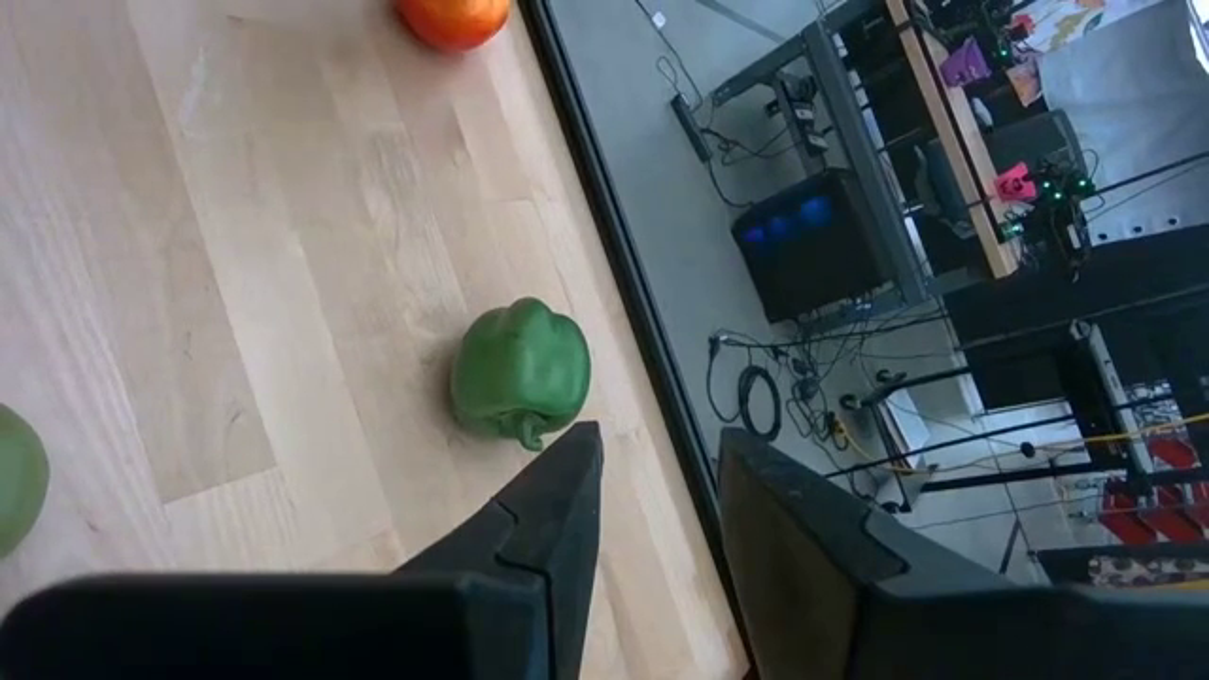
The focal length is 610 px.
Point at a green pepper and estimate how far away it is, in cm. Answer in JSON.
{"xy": [522, 365], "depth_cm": 33.9}
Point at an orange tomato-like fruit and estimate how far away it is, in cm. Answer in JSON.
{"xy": [463, 31], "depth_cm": 41.8}
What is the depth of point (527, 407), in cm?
34.0
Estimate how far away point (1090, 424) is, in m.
2.358
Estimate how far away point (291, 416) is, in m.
0.308
